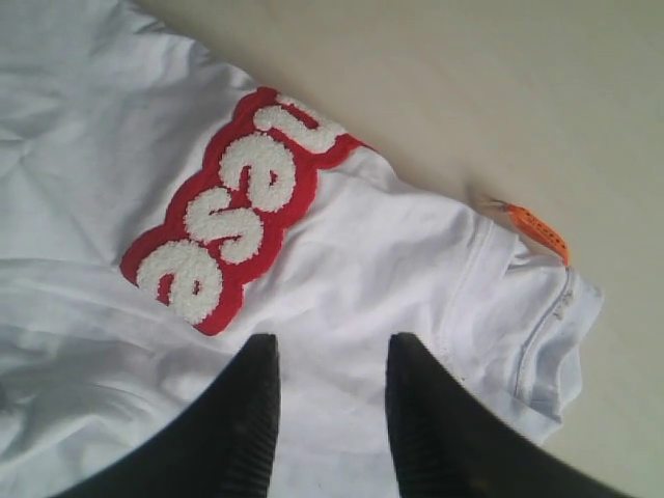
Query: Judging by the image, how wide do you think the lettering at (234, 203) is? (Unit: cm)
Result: roughly 6.2 cm
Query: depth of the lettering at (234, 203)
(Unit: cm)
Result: Roughly 27.7 cm.
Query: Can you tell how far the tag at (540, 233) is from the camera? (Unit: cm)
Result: 31.3 cm or so.
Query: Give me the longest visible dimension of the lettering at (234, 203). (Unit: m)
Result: 0.130 m, roughly.
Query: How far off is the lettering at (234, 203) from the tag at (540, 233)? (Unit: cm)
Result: Around 18.3 cm, point to point.
